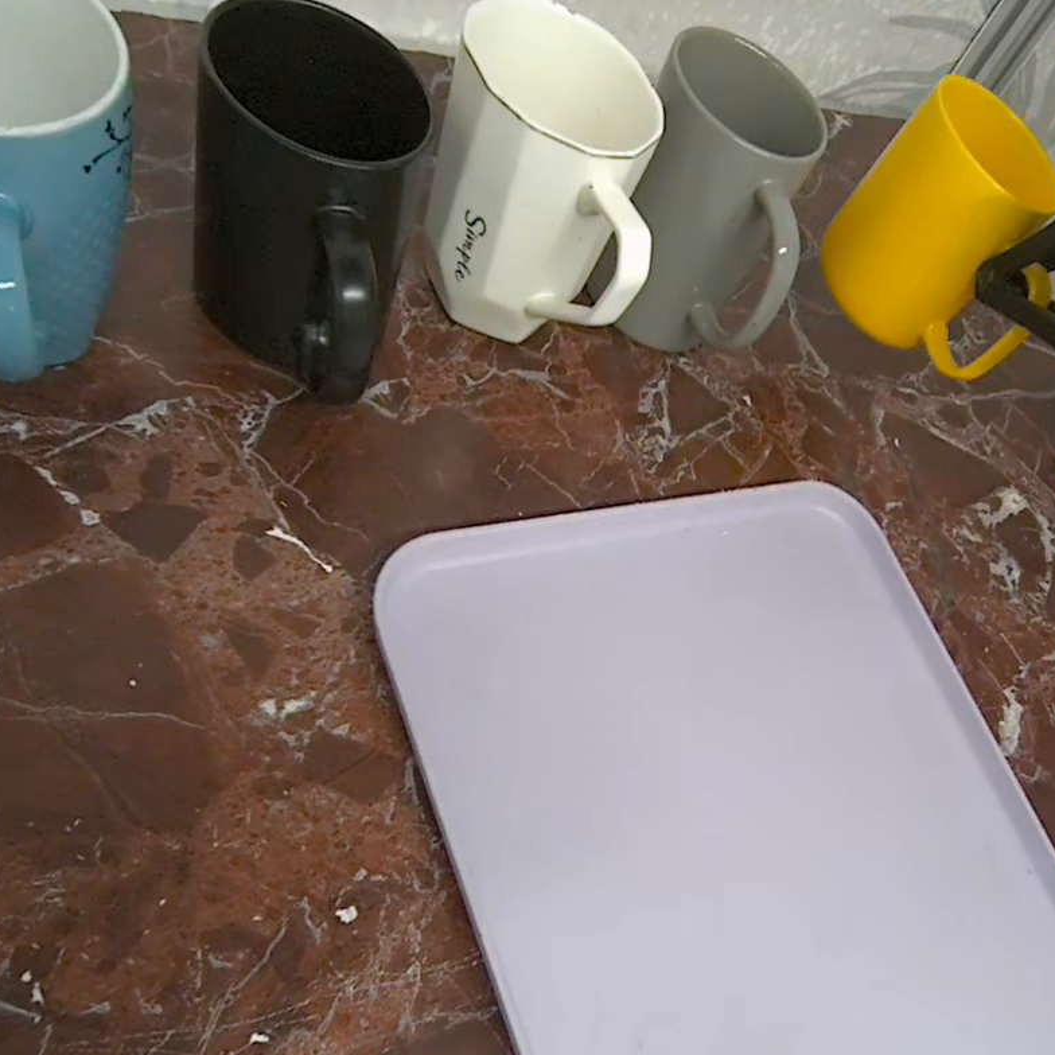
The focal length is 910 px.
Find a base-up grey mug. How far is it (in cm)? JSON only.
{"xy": [750, 233], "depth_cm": 42.5}
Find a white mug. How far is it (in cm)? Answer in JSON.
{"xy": [544, 154], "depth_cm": 34.2}
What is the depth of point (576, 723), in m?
0.36
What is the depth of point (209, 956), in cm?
27.6
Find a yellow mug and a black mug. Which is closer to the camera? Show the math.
Yellow mug: pixel (956, 193), depth ≈ 42.4 cm
Black mug: pixel (310, 92), depth ≈ 35.3 cm
Compare the depths: 35.3 < 42.4
Closer to the camera: black mug
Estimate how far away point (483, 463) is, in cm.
40.3
